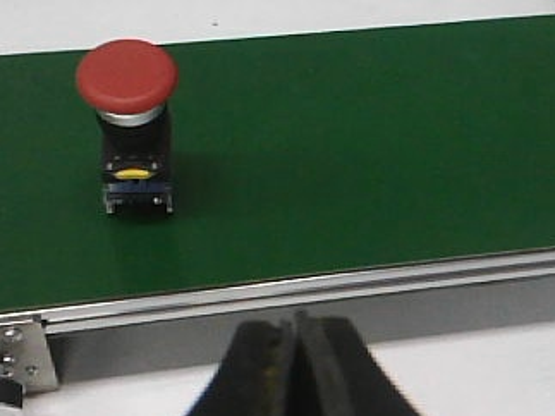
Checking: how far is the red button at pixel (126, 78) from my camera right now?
approximately 316 millimeters
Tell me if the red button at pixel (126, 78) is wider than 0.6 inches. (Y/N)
Y
